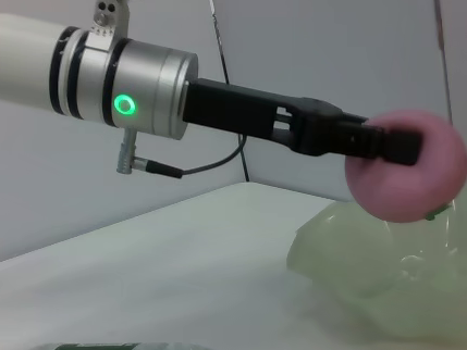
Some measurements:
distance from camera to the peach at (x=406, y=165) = 41 cm
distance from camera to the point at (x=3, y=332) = 59 cm
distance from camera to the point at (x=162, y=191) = 91 cm
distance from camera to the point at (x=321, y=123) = 40 cm
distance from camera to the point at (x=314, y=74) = 74 cm
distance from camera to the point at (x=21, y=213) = 82 cm
